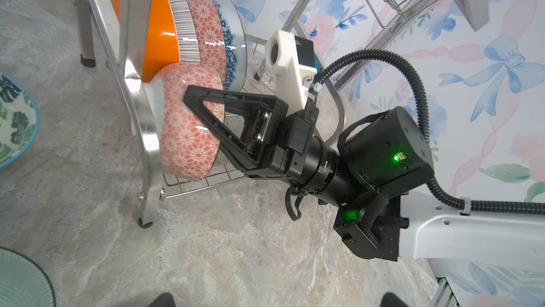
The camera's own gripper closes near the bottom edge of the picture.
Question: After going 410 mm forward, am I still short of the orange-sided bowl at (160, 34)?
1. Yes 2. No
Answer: 2.

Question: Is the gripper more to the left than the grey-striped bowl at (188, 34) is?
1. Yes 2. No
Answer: 2.

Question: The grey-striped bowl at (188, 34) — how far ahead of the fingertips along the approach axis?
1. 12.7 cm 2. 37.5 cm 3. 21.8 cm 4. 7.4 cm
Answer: 3.

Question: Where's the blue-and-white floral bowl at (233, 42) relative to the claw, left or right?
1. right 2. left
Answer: 2.

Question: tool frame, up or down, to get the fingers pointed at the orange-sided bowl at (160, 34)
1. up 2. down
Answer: 1.

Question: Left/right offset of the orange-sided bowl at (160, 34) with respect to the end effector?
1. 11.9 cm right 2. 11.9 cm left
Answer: 2.

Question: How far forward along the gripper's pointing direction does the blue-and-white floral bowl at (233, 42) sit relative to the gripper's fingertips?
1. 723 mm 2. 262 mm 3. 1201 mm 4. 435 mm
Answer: 2.

